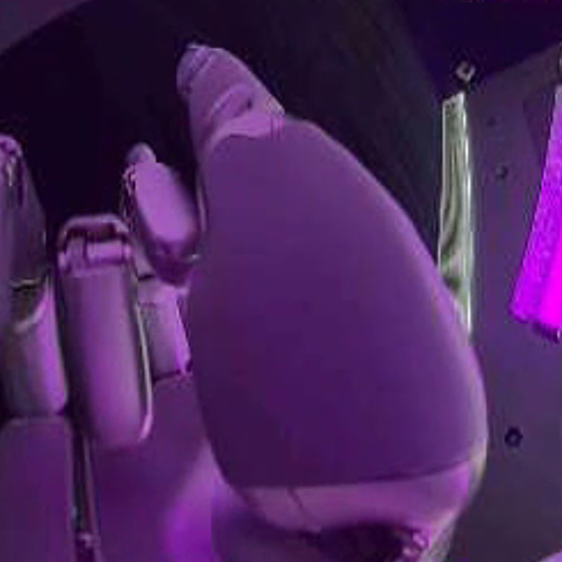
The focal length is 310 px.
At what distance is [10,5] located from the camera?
0.478ft

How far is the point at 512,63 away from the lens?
224.2 centimetres

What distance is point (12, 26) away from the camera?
16.8cm

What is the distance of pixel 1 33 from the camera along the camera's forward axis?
0.160 metres

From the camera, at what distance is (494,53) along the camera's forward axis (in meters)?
2.299
